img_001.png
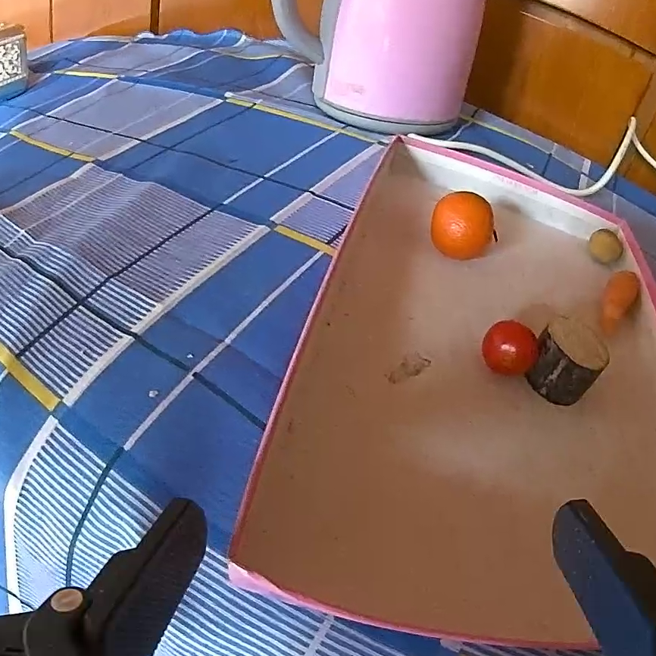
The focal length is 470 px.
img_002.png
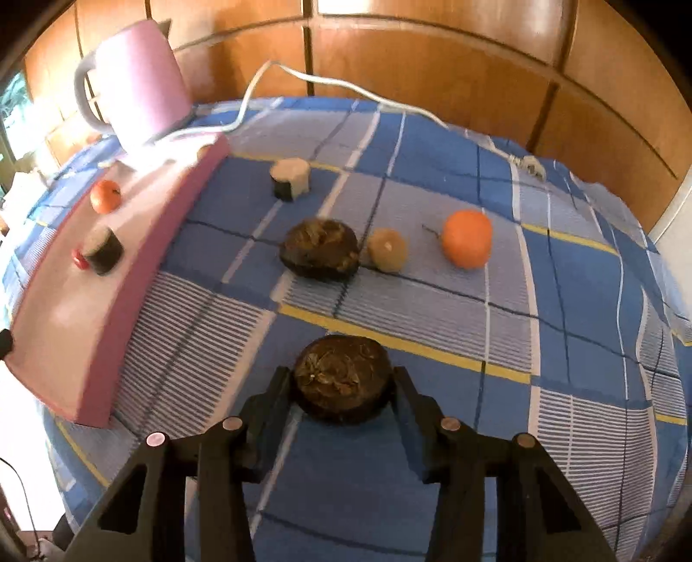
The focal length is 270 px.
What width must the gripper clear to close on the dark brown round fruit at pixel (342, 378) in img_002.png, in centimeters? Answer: Approximately 4cm
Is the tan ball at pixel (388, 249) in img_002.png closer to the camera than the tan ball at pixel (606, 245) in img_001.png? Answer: Yes
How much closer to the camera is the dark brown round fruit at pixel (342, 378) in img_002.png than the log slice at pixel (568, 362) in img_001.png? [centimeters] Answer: 9cm
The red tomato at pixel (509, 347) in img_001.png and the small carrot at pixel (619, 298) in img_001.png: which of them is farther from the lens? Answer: The small carrot
